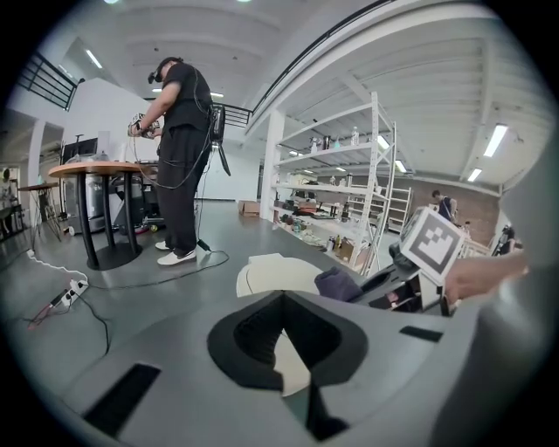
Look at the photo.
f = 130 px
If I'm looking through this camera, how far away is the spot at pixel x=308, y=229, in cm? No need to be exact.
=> 257
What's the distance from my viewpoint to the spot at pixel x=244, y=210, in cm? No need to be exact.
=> 272
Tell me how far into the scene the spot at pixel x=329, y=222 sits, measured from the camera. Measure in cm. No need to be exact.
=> 160
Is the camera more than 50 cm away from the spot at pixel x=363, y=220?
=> Yep
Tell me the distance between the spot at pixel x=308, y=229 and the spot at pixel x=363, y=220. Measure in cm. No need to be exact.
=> 154
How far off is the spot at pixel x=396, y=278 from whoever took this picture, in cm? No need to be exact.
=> 14
